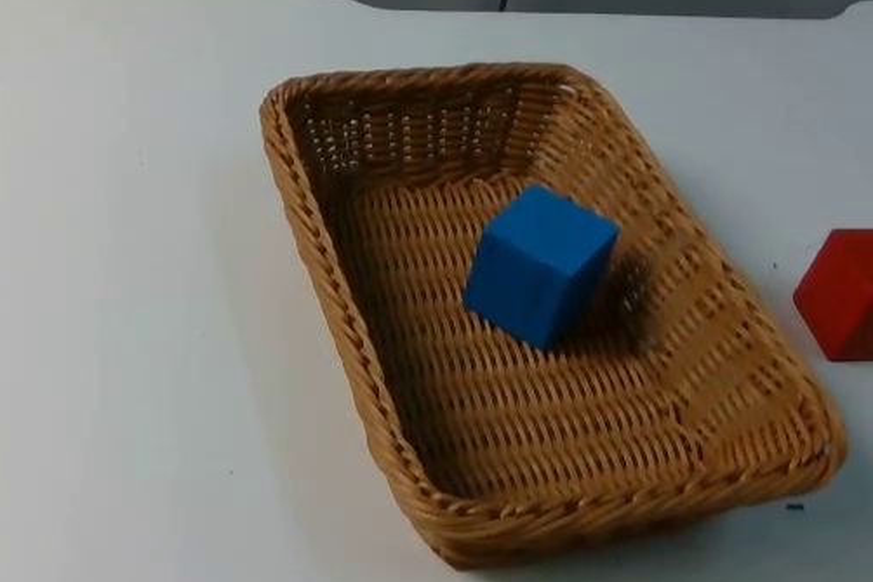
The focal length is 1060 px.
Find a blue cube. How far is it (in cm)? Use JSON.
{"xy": [543, 254], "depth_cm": 50.3}
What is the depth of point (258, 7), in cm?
74.3
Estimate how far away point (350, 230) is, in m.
0.584
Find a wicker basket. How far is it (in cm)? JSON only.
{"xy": [673, 412], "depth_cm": 52.0}
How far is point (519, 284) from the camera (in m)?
0.516
